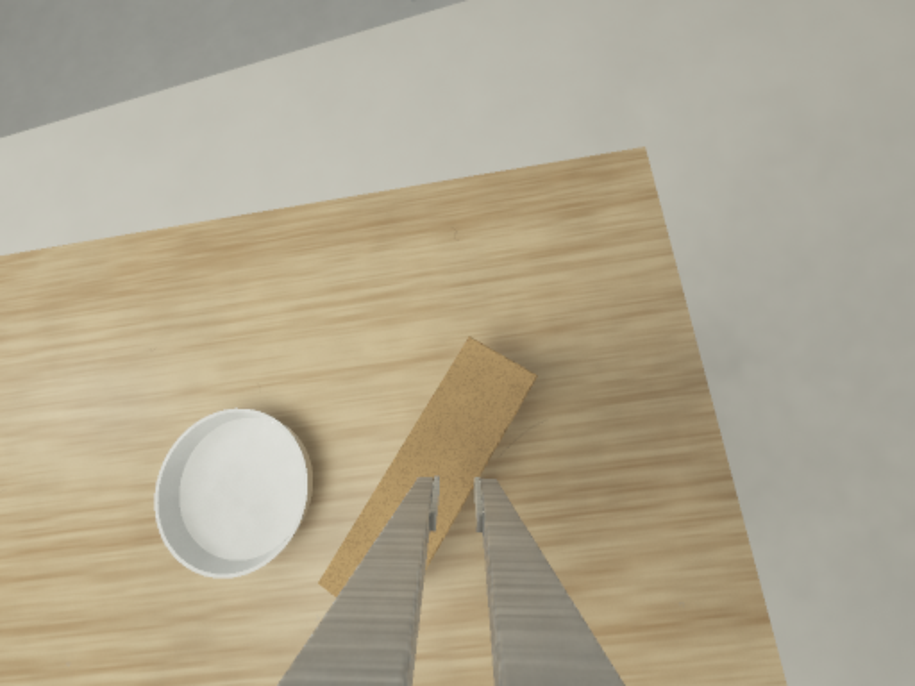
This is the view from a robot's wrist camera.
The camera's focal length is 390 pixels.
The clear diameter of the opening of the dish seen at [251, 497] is 86 millimeters.
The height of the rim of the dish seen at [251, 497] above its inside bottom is 12 millimeters.
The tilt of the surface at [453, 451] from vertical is 90°.
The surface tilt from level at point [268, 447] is 0°.
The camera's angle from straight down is 13°.
